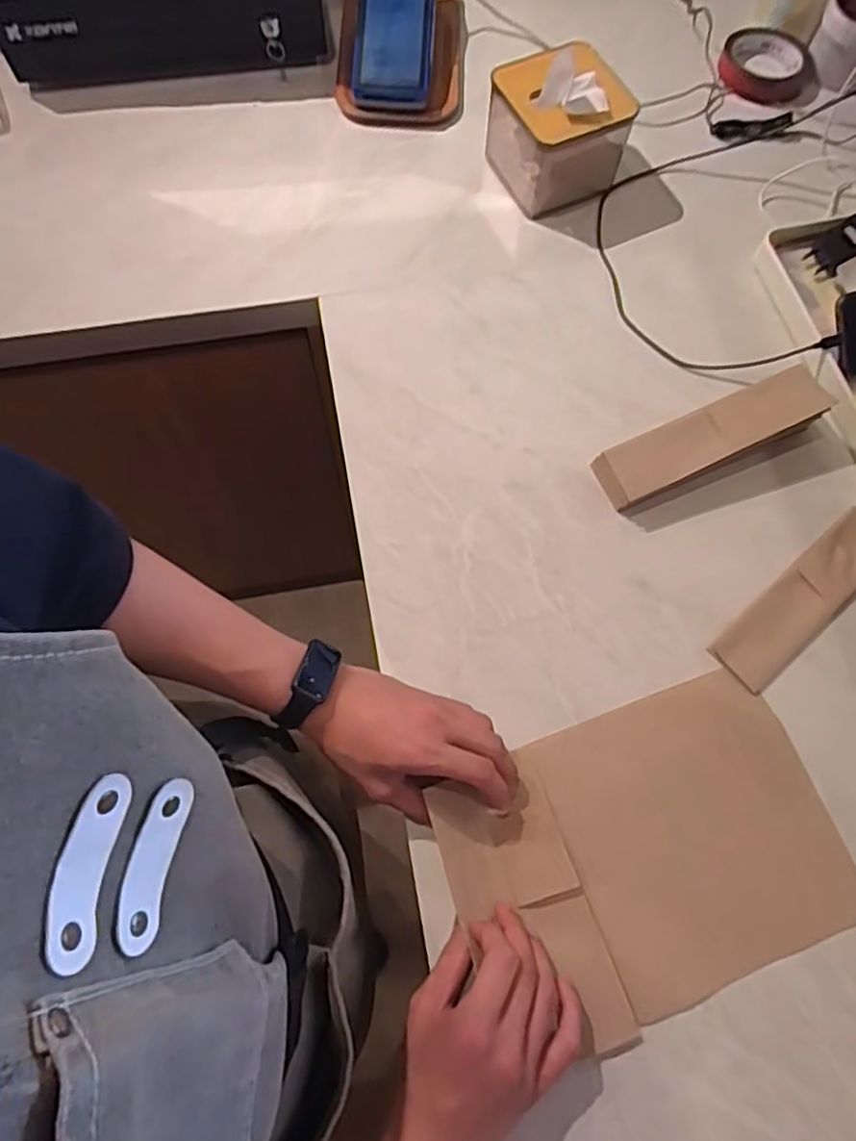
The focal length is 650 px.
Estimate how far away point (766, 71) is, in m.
0.730
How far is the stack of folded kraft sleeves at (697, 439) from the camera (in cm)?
56.6
